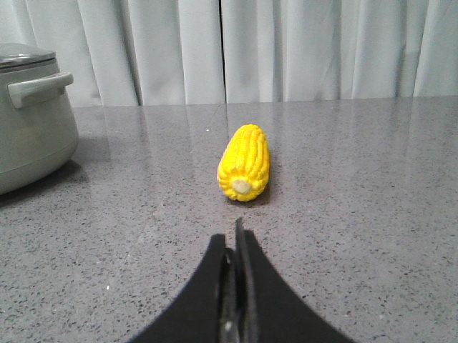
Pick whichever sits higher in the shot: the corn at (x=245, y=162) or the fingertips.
the corn at (x=245, y=162)
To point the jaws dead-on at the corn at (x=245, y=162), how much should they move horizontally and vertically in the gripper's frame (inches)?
right by 0.5 and down by 1.9
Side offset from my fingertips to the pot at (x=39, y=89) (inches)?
left by 7.6
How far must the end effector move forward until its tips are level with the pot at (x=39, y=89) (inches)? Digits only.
10.3
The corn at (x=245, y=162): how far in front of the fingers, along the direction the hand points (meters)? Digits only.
0.219
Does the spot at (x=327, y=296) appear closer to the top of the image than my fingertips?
no
